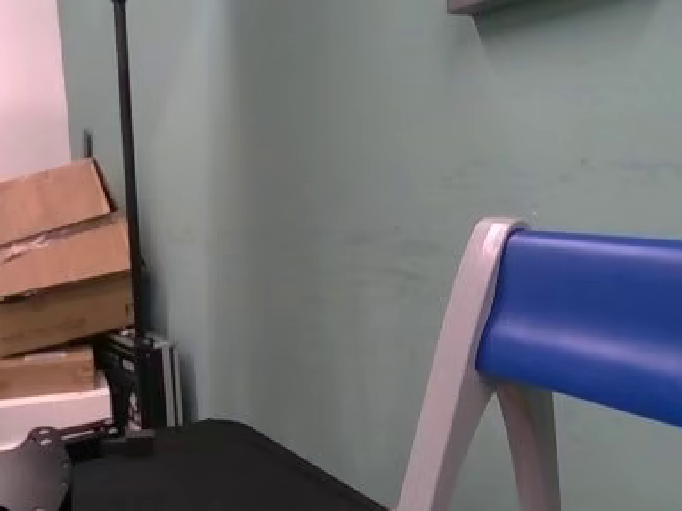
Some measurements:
### How much further from the lens than the surface at (86, 465) is the surface at (369, 253) (inches)? Tell me briefly.
Roughly 14.3 inches farther from the camera.

### How much further from the lens than the surface at (465, 337) is the surface at (100, 114) (inches)? Tell me briefly.
Roughly 75.1 inches farther from the camera.

### How much further from the lens than the surface at (387, 412) is the surface at (308, 428) (inches)? Tell me briefly.
Roughly 8.3 inches farther from the camera.

